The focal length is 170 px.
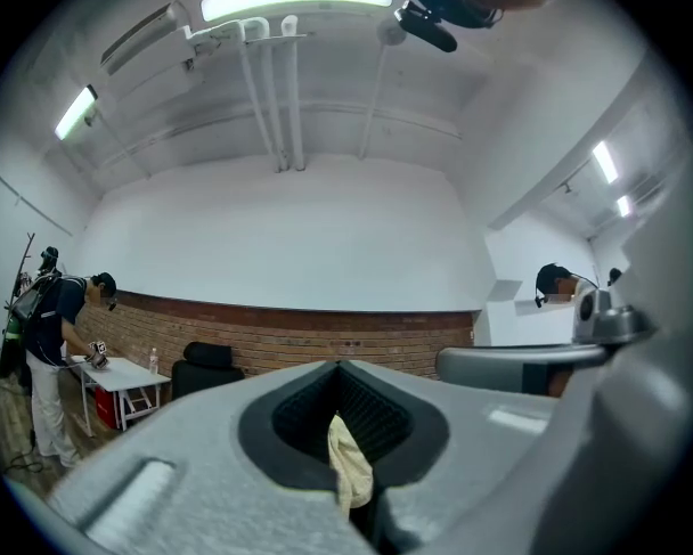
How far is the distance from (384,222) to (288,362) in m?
1.36

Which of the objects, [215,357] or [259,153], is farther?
[259,153]

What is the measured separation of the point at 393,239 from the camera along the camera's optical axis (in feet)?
4.60

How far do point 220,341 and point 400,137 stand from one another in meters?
2.56

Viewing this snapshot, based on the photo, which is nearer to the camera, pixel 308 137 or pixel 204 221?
pixel 204 221

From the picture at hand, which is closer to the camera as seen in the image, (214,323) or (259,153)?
(214,323)

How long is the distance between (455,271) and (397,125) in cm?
155.9

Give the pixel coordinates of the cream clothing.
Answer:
(349, 471)

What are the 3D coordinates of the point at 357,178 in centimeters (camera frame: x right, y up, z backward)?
(11.4, 100.5, -160.3)

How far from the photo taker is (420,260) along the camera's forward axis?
1370 millimetres

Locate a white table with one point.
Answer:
(119, 377)

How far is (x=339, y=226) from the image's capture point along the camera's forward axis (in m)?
1.38

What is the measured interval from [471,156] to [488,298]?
147.6 centimetres

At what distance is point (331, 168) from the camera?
1.62 meters

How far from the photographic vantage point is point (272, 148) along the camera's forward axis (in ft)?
4.27

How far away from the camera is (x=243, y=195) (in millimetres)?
1396

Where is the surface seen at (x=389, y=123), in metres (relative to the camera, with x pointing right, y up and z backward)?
(0.441, 1.553, -1.376)

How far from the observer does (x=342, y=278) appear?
124.2cm

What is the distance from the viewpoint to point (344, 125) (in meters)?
1.41
